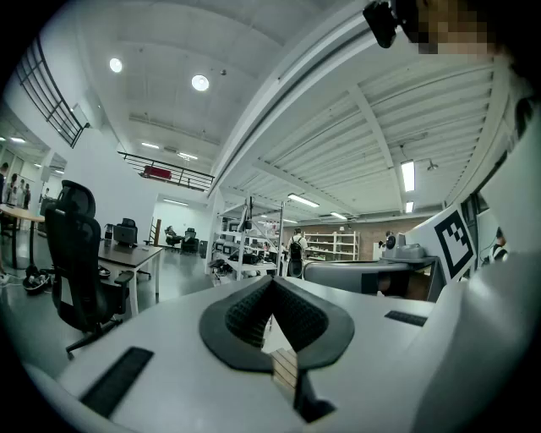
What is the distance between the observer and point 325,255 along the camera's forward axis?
18.812 ft

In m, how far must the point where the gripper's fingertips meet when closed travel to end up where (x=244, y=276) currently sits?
1.959

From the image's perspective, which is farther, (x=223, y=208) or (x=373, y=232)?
(x=373, y=232)

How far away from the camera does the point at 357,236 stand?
5.067 m

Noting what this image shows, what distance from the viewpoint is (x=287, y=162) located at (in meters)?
2.470

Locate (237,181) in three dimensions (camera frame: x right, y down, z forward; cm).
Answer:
(-91.5, -94.8, 354.1)

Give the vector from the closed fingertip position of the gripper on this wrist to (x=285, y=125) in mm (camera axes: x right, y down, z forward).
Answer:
(178, -1125, 1242)

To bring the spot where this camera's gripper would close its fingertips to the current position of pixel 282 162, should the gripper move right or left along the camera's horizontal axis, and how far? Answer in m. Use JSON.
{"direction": "right", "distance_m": 0.254}

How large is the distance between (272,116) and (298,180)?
6.145 ft

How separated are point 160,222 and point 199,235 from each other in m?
2.146

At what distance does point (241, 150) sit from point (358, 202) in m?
4.183

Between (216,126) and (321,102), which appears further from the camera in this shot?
(216,126)

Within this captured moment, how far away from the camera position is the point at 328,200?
12.376 feet

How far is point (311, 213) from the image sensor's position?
5.983 m

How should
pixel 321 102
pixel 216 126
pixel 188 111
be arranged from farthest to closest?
pixel 216 126 → pixel 188 111 → pixel 321 102

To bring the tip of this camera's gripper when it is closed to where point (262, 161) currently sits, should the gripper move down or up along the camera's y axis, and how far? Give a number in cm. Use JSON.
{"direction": "up", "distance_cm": 113.1}

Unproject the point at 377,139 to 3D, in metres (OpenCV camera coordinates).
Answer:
(1.367, -0.959, 1.196)

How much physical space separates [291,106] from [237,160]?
4.450 feet

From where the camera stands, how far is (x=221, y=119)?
4.871 metres

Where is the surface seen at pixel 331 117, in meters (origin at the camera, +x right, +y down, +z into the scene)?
(0.786, -1.228, 1.302)

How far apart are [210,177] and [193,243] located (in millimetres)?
3253

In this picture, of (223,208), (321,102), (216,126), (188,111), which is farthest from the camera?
(216,126)

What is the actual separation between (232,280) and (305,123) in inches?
105.73

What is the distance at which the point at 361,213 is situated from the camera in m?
5.070

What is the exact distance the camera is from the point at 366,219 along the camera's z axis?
4859 millimetres

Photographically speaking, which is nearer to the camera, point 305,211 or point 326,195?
point 326,195

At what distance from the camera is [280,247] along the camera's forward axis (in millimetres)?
1829
